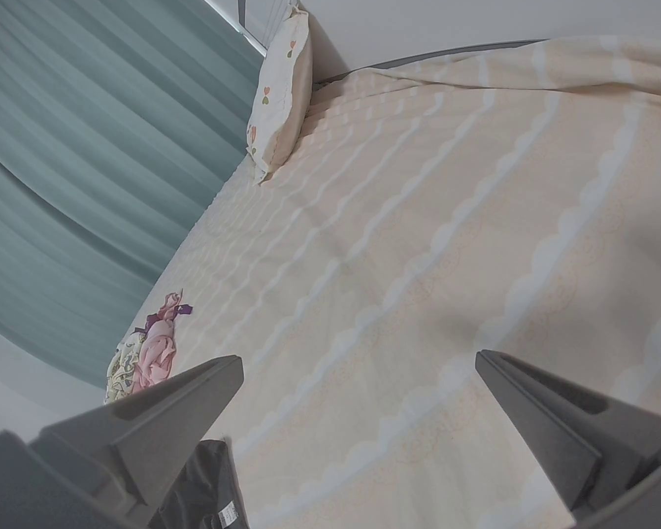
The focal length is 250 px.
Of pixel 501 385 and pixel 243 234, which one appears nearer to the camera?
pixel 501 385

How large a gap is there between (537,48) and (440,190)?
0.176 metres

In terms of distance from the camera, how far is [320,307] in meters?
0.248

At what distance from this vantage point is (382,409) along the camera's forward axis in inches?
6.13

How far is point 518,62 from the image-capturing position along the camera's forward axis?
0.163 m

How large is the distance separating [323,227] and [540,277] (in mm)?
240

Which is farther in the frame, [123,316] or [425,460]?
[123,316]

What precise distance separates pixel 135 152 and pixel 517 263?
1781mm

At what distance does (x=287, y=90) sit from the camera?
1.607 ft

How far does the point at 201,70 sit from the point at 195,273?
1.223 m

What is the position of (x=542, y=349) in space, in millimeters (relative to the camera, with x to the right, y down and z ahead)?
(107, 47, 103)

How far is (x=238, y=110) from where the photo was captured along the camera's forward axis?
1308 mm

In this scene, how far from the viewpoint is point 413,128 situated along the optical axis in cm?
28.1

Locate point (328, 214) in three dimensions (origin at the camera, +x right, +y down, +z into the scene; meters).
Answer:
(-0.003, -0.062, 0.320)

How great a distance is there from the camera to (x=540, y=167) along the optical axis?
0.142 meters

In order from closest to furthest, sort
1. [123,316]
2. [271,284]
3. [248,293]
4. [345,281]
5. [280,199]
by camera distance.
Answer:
1. [345,281]
2. [271,284]
3. [248,293]
4. [280,199]
5. [123,316]

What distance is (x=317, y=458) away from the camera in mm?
170

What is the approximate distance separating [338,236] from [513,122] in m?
0.214

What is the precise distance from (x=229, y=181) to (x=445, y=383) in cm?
117.0

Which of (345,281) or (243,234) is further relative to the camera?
(243,234)

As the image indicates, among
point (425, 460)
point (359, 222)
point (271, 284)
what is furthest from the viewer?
point (271, 284)

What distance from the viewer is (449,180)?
206 mm

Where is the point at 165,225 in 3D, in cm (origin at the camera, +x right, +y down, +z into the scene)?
(-107.8, -22.4, 150.4)
